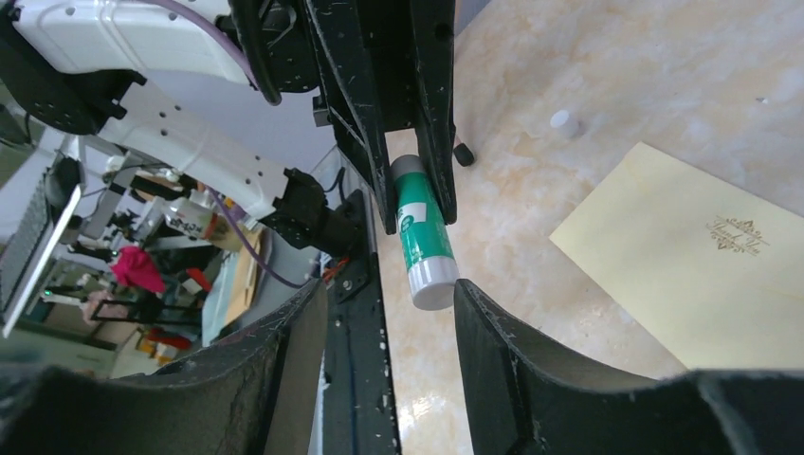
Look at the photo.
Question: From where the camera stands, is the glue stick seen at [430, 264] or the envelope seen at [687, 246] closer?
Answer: That would be the glue stick.

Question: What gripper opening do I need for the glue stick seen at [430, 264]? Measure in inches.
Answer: roughly 0.7 inches

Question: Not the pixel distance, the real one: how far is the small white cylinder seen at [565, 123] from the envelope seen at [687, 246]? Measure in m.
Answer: About 0.164 meters, straight-line.

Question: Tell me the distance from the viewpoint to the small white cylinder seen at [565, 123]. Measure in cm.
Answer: It's about 39.0 centimeters away.

